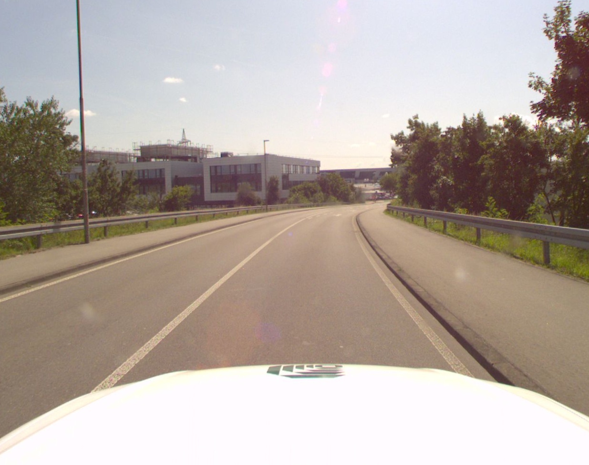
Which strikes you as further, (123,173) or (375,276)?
(123,173)

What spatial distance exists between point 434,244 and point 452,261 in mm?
3297

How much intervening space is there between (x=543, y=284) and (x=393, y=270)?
110 inches

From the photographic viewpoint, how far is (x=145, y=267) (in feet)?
33.6

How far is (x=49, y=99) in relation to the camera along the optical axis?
17.1m

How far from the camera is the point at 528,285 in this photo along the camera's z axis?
6860mm

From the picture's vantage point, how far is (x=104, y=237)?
16.5m

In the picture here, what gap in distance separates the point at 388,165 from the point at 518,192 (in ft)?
103

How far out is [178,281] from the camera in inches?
333

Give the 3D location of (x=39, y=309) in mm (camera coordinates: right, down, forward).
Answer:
(-3532, 1030, 6566)

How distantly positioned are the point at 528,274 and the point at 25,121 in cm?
1562

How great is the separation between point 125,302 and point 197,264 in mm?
3696

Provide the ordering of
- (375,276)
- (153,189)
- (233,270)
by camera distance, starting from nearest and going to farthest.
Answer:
(375,276) < (233,270) < (153,189)

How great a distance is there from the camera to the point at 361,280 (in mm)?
8302

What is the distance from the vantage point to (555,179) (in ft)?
66.0

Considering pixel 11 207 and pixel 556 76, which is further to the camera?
pixel 11 207

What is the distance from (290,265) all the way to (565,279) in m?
5.28

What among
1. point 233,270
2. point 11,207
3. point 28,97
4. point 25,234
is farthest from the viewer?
point 28,97

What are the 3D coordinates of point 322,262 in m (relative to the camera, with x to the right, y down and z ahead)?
(0.63, 0.64, 10.63)

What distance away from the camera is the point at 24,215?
52.9ft

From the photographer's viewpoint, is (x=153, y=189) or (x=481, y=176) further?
(x=153, y=189)

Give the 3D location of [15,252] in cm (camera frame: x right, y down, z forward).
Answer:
(-708, 47, 1189)

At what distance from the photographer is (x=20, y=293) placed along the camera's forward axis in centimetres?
764
